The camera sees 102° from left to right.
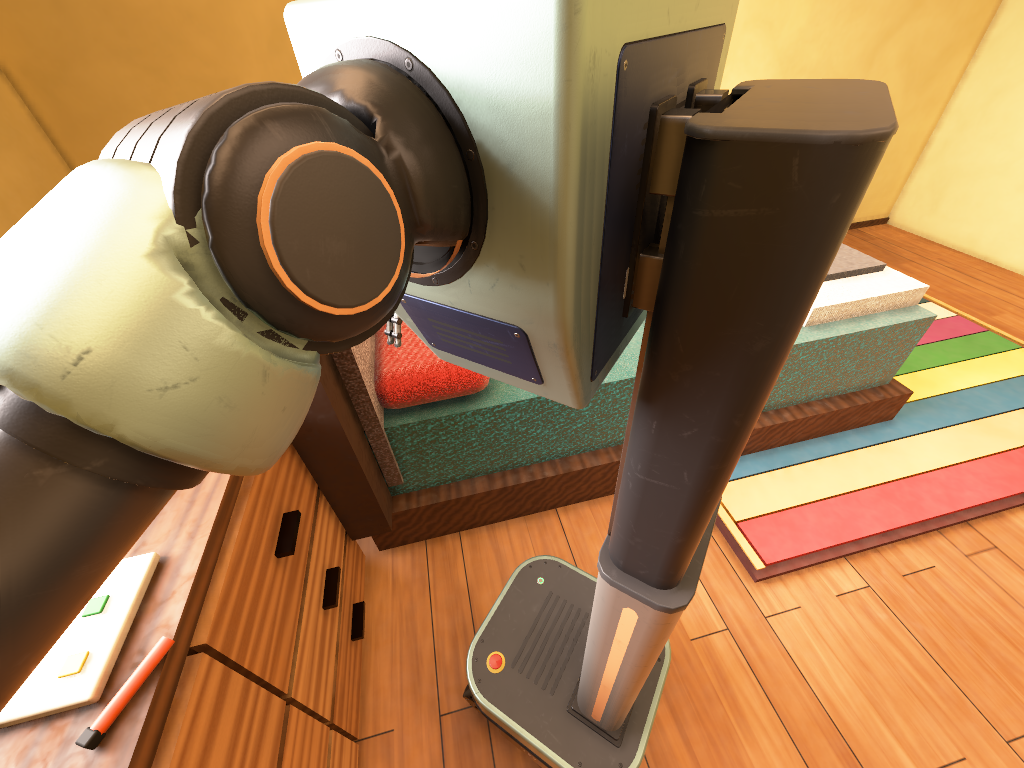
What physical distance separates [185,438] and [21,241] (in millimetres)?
71

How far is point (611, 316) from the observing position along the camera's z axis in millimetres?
297

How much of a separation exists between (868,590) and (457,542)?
139.7 cm

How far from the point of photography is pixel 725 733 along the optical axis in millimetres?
1113

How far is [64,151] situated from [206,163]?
10.120 feet

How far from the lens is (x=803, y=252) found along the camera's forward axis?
0.693 ft

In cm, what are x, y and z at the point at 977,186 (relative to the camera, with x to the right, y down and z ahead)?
(328.3, -139.3, 291.6)

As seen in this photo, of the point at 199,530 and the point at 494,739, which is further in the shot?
the point at 494,739

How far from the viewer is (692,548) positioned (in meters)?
0.417

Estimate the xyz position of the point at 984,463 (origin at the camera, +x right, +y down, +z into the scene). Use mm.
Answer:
(1868, 314, 1634)

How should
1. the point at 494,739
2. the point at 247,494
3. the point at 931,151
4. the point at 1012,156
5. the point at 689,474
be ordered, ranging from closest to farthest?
the point at 689,474 < the point at 247,494 < the point at 494,739 < the point at 1012,156 < the point at 931,151

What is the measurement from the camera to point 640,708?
0.965 m

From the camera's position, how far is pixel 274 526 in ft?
2.878

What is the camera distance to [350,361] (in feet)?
3.502

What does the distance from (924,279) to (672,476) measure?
12.175ft

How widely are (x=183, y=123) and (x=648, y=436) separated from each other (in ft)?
1.078

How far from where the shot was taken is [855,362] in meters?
1.613

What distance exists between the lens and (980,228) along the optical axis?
9.658ft

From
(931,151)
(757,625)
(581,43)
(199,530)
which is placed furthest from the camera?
(931,151)

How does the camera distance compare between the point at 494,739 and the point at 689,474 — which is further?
the point at 494,739

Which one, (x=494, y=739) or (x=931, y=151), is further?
(x=931, y=151)

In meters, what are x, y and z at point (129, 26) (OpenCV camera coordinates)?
(-1.713, -1.601, 1.852)

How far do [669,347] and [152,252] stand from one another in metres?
0.268
